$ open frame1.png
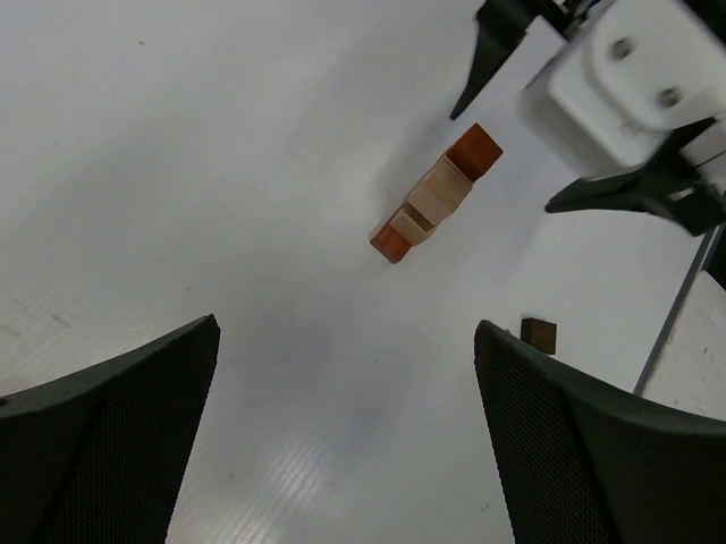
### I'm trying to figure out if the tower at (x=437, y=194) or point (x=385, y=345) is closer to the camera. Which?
The tower at (x=437, y=194).

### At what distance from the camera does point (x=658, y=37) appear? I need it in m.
0.123m.

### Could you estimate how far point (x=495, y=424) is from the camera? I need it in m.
0.124m.

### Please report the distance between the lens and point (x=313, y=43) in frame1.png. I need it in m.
0.408m.

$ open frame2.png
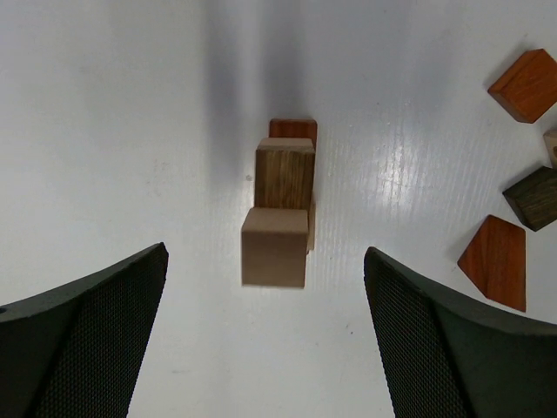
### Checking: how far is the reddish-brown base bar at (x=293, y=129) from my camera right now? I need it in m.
0.207m.

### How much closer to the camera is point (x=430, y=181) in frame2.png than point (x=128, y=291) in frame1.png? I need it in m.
0.090m.

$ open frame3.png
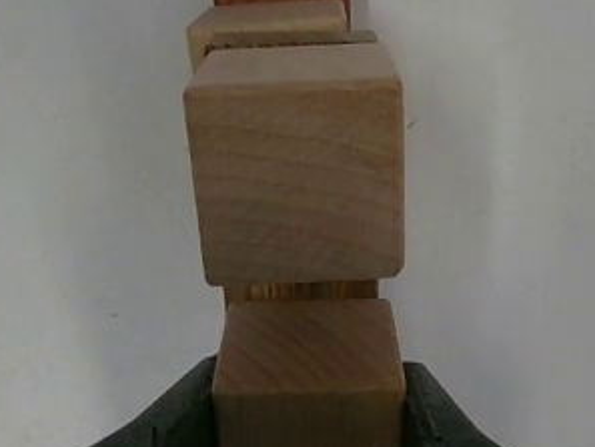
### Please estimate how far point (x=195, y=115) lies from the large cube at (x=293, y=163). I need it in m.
0.015m.

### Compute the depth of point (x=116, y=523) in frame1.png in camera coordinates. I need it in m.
0.090m.

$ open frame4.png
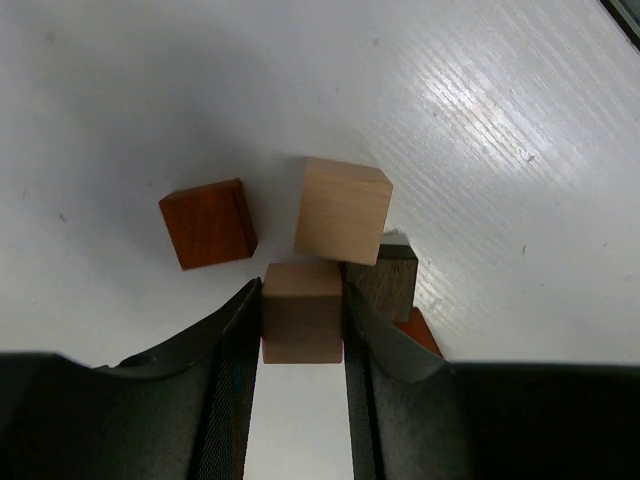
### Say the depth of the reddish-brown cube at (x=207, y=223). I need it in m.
0.148m.

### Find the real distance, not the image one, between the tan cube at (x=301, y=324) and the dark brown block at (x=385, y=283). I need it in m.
0.039m.

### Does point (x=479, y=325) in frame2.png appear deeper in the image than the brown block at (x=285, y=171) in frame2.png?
No.

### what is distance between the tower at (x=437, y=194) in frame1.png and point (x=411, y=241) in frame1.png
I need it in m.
0.071m.

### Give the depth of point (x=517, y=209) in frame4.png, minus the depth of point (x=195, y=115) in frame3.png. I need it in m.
0.052m.

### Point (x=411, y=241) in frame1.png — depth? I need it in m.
0.377m.

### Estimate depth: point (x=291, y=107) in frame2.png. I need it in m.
0.217m.

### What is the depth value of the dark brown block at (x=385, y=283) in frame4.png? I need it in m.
0.157m.

